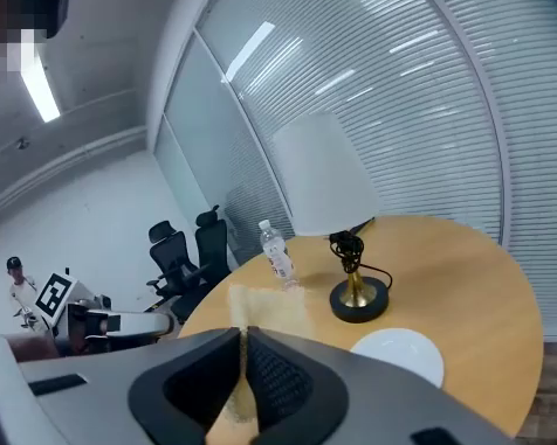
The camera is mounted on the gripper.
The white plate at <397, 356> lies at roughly 8.6 inches from the camera.
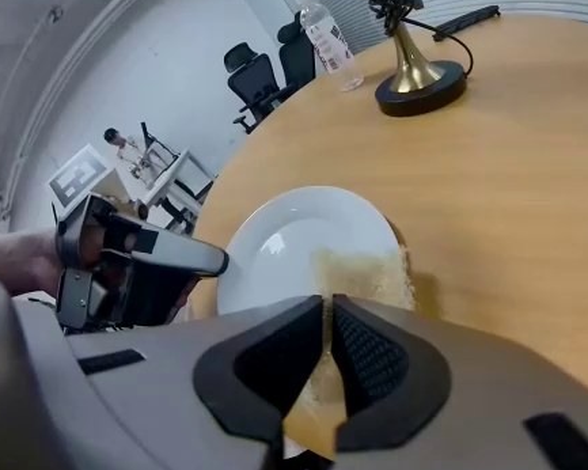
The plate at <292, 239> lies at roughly 7.2 inches from the camera.
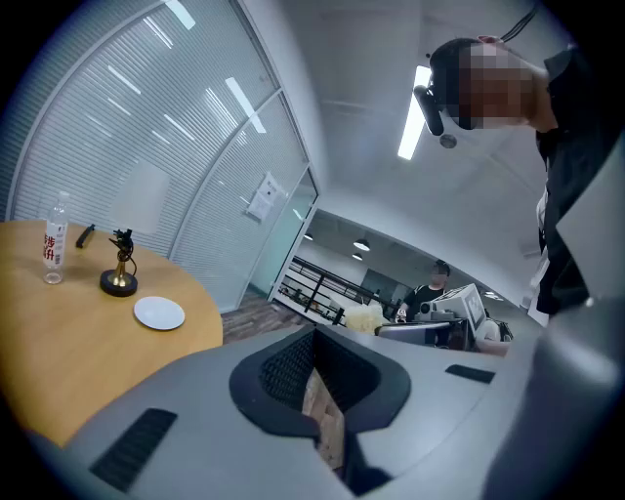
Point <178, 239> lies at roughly 34.2 inches from the camera.
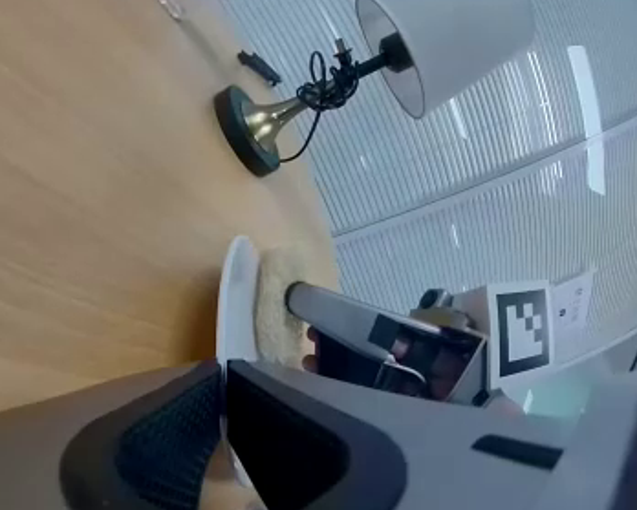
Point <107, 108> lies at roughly 4.9 inches from the camera.
